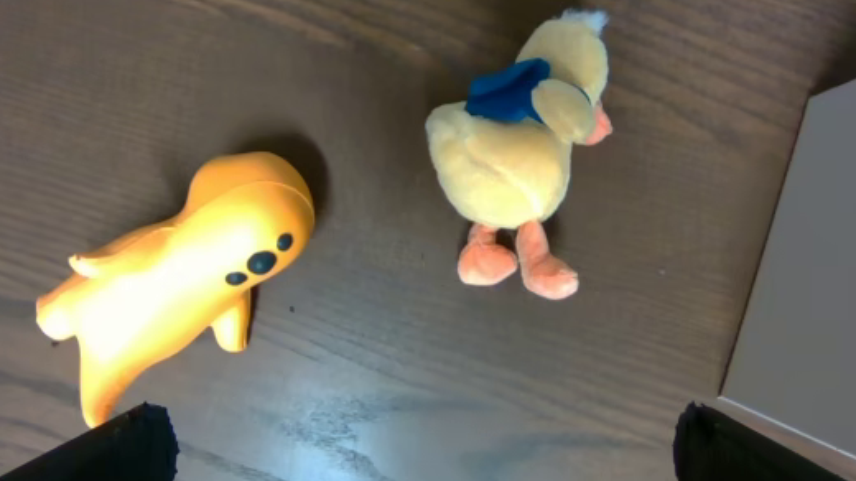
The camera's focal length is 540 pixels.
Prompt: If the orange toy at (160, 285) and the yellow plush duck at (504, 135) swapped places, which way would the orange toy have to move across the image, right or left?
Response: Right

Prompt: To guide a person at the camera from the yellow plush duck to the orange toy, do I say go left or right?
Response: Left

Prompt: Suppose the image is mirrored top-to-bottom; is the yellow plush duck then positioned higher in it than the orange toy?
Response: No

